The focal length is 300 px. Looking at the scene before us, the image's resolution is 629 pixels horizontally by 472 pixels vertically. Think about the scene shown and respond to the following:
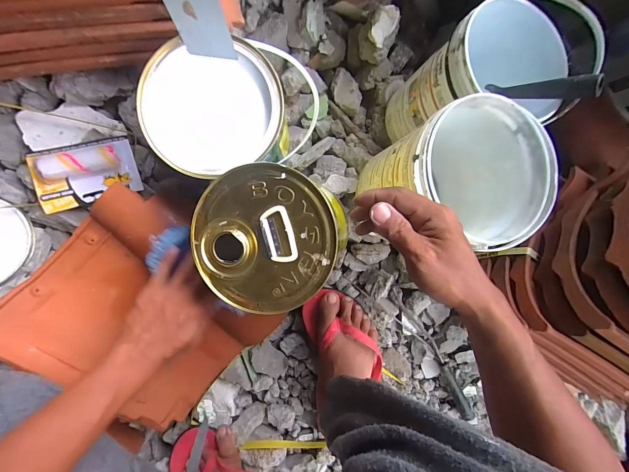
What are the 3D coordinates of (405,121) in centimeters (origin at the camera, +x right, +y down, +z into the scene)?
(15.3, -19.3, 50.8)

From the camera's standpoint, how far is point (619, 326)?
1.015ft

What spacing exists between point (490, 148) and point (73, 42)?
553 mm

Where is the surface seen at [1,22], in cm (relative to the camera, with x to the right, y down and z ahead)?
(-32.4, -22.0, 31.4)

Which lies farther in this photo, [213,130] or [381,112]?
[381,112]

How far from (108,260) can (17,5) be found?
0.31 metres

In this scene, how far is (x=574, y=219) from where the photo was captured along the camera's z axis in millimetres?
419

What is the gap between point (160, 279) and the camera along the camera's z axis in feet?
1.32

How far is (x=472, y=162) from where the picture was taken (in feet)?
1.51

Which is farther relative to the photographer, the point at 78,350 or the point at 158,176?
the point at 158,176

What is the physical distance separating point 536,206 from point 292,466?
59.8cm

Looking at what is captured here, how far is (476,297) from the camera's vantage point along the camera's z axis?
0.848 feet

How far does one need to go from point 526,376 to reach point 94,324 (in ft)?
1.78

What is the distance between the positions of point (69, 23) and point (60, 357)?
0.42 metres

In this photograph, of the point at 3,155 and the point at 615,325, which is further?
the point at 3,155

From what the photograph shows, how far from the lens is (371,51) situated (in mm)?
549

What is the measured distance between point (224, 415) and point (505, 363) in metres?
0.51

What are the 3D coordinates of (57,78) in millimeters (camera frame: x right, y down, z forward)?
(-379, -232, 447)

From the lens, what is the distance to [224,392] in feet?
1.88

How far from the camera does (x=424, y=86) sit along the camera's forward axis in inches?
17.99

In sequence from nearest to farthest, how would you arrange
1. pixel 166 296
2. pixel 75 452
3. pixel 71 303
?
pixel 75 452 < pixel 166 296 < pixel 71 303

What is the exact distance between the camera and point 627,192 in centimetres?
37.3

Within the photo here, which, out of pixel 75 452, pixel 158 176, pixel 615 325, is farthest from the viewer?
pixel 158 176
